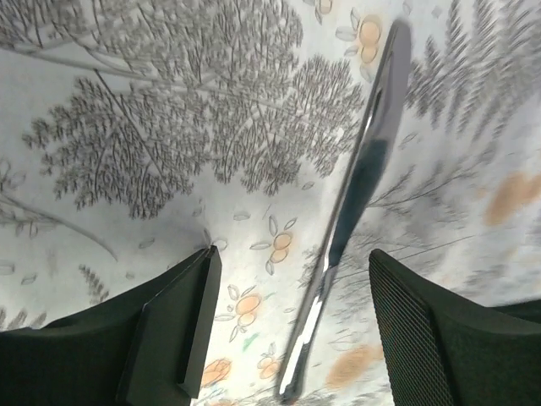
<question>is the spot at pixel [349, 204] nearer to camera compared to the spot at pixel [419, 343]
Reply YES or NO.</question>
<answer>NO</answer>
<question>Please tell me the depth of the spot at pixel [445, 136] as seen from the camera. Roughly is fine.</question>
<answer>About 19 centimetres.</answer>
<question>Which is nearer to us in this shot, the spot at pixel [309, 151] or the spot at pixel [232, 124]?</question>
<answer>Closer: the spot at pixel [232, 124]</answer>
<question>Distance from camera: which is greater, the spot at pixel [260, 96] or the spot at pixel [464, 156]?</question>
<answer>Looks like the spot at pixel [464, 156].</answer>
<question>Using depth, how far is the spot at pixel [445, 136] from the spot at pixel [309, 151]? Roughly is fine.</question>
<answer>approx 9 centimetres</answer>
